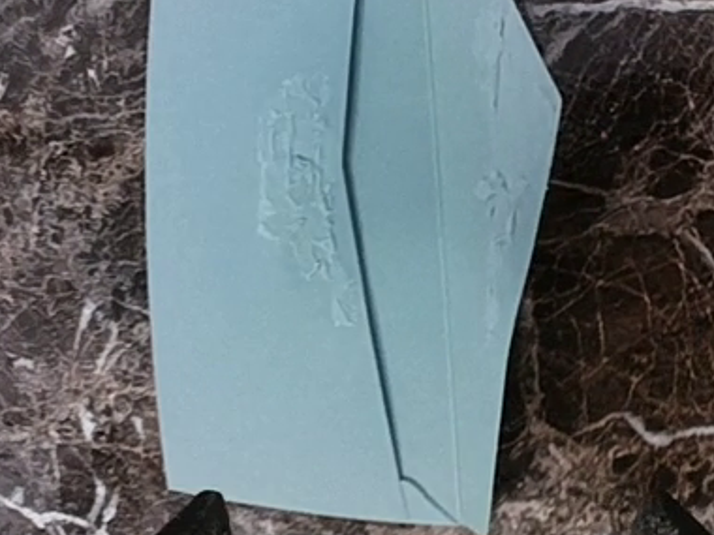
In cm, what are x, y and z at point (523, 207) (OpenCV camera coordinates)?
(4.5, -1.6, 17.1)

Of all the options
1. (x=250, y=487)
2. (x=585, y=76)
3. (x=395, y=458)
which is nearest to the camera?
(x=585, y=76)

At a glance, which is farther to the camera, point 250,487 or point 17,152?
point 17,152

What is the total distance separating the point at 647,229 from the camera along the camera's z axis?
0.516 feet

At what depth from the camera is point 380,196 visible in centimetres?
18.8

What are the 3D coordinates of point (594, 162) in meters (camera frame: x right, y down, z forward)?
(0.064, -0.028, 0.163)

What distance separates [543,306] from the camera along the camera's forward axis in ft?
0.56

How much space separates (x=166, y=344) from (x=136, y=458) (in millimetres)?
51

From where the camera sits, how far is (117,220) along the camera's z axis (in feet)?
0.78

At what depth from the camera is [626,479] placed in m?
0.16

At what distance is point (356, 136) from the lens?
0.628 feet

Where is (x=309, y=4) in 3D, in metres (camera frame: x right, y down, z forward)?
(-0.017, -0.085, 0.199)

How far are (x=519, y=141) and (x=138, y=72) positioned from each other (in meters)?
0.15

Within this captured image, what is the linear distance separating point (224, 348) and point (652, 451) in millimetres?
137

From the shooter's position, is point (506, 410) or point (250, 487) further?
point (250, 487)

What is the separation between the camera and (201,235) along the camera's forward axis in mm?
216

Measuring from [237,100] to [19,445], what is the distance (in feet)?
0.63

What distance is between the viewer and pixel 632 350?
6.28 inches

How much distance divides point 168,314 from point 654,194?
164 mm

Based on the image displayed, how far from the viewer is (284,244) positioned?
0.663ft

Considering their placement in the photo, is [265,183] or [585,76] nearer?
[585,76]

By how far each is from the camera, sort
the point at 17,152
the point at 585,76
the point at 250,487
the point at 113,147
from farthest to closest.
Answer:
the point at 17,152 > the point at 113,147 > the point at 250,487 > the point at 585,76

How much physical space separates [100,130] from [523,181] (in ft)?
0.55
